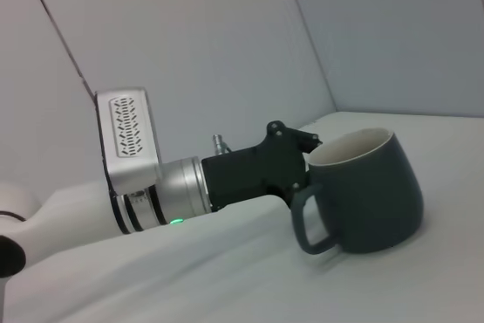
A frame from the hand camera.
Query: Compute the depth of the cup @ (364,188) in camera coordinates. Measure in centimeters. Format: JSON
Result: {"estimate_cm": 43.3}
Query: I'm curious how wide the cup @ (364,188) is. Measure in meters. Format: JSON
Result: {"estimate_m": 0.109}
